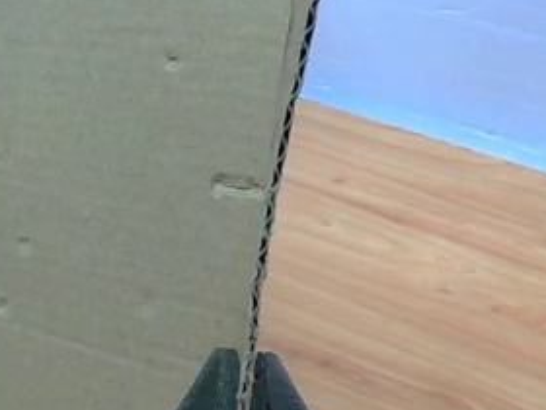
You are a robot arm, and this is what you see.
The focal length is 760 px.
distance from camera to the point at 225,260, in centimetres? 14.7 cm.
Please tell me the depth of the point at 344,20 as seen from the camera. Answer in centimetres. Its depth is about 60.4 cm.
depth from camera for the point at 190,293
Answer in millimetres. Around 150 mm.
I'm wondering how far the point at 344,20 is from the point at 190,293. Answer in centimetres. ~48.7 cm
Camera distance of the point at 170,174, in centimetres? Around 15.0 cm.
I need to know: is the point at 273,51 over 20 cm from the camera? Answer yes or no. No.
